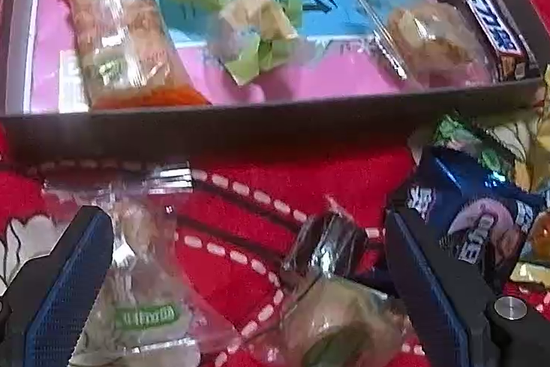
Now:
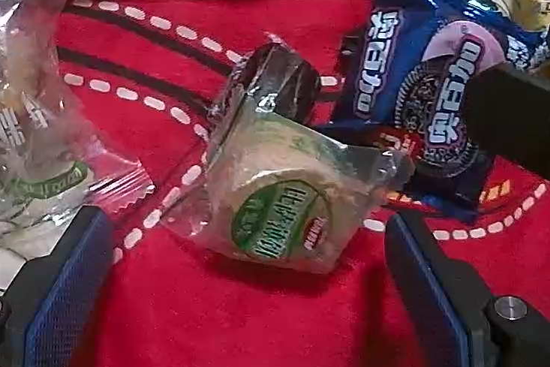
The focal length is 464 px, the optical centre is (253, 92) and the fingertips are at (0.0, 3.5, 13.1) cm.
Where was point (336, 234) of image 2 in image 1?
[377, 360]
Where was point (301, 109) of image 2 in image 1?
[353, 265]
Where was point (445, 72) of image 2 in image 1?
[464, 238]
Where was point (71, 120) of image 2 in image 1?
[175, 275]
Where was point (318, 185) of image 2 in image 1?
[366, 331]
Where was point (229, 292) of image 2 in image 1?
out of view
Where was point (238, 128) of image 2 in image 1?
[310, 290]
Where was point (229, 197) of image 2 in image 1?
[302, 342]
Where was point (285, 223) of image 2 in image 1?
[340, 356]
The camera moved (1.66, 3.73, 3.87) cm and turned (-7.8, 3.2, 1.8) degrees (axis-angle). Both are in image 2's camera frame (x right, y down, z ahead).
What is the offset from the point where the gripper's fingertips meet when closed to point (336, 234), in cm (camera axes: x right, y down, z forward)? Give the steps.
In image 1: (377, 360)
Lens distortion: too large to triangulate
Depth by eye: about 11.6 cm
Right of the camera: about 2.2 cm
Down from the camera: about 3.7 cm
From the fingertips = (right, down, depth) - fingertips = (2.2, 3.7, 11.6) - (0.0, 3.5, 13.1) = (2.2, 0.2, -1.5) cm
Between the fingers? maybe
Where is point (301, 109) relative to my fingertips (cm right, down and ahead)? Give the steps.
In image 1: (353, 265)
Lens distortion: too large to triangulate
Depth by eye: about 14.1 cm
Right of the camera = (x - centre x) * depth / focal length = (301 - 253) * 14.1 / 464 = 1.5 cm
Down from the camera = (y - centre y) * depth / focal length = (109 - 92) * 14.1 / 464 = 0.5 cm
From the fingertips = (right, down, depth) - fingertips = (1.5, 0.5, 14.1) - (0.0, 3.5, 13.1) = (1.5, -3.0, 1.0) cm
Between the fingers? no
